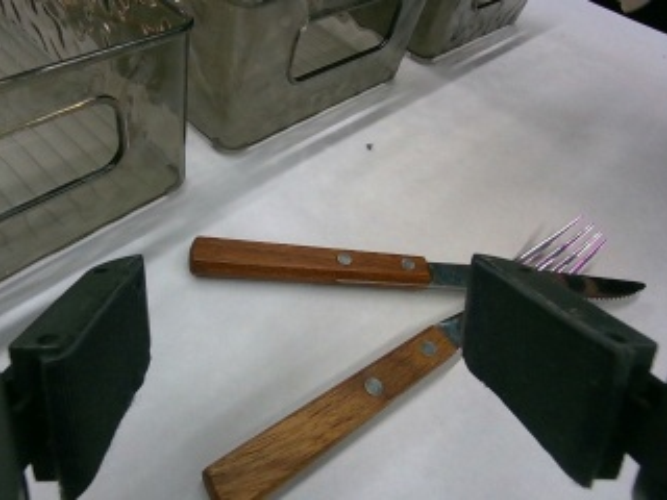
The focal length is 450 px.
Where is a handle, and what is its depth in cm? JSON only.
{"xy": [276, 455], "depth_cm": 13.6}
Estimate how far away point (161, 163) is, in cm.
18.8
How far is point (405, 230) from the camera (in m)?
0.216
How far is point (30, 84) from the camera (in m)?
0.124
